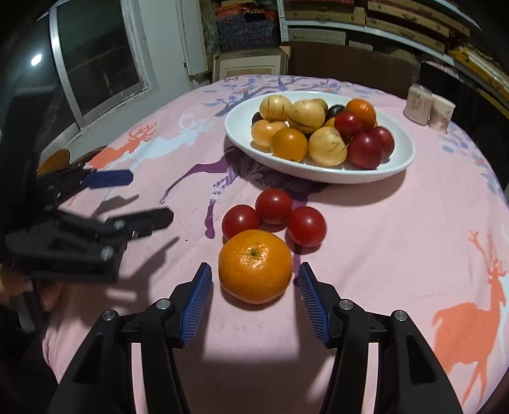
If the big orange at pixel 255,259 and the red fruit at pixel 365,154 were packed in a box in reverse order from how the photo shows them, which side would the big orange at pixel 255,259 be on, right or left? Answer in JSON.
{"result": "right"}

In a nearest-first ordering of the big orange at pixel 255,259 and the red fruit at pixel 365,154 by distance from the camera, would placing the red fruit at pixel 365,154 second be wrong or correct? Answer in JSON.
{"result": "correct"}

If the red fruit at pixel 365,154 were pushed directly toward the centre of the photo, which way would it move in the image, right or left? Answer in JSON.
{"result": "left"}

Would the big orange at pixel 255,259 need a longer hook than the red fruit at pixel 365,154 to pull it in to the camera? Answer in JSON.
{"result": "no"}

